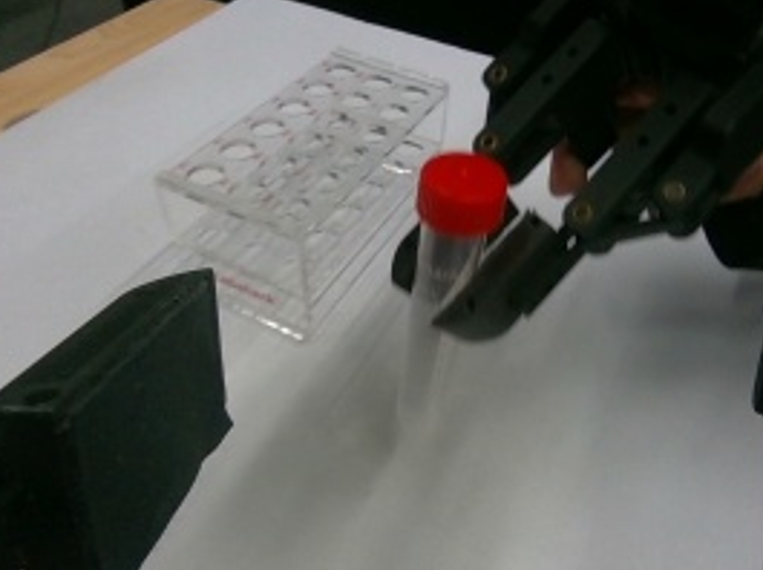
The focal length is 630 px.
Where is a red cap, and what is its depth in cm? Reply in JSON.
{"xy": [464, 179], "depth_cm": 14.4}
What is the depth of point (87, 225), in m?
0.36
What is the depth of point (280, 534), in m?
0.25
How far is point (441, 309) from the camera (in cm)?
16.5
